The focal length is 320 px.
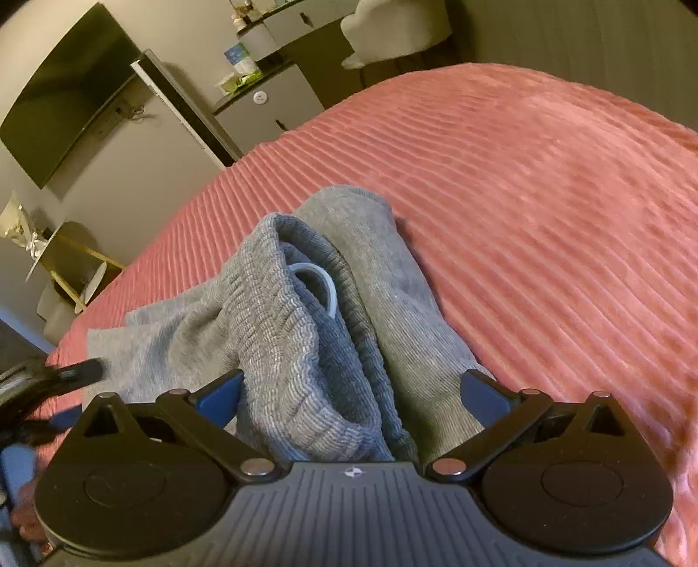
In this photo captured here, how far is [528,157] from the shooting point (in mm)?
227

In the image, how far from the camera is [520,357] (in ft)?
0.500

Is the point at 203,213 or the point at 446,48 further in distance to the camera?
the point at 446,48

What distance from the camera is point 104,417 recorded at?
0.066 m

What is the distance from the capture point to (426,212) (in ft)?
0.810

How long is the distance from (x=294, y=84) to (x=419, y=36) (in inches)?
20.66

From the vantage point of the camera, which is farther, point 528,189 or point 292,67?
point 292,67

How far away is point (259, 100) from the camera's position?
3.593 ft

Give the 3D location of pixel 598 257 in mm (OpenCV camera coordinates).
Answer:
(148, -25, 157)

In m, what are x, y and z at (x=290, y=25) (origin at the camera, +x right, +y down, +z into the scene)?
(-0.250, -1.055, 0.903)

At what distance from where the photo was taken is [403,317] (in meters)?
0.141

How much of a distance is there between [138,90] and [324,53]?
99.2 centimetres

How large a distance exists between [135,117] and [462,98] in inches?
67.86

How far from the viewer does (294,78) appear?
1066 mm

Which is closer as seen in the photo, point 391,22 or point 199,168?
point 391,22

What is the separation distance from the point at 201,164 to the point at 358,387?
70.24 inches

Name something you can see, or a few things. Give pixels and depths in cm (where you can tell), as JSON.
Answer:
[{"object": "bedspread", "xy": [545, 217], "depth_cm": 19.2}, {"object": "pants", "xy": [305, 349]}]

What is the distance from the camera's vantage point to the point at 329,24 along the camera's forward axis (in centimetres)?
94.0
